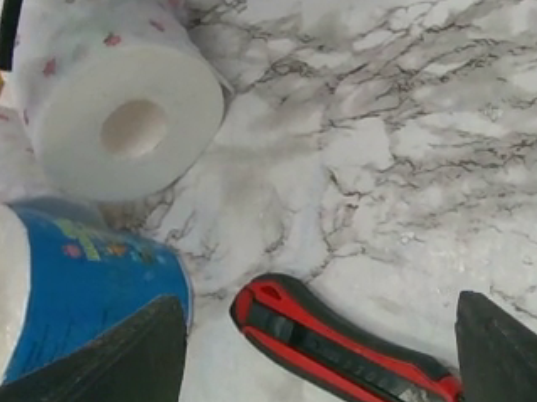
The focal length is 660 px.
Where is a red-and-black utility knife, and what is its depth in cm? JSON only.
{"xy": [401, 386], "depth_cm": 28.5}
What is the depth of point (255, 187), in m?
0.382
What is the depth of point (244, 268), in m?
0.375
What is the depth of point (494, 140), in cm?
29.4
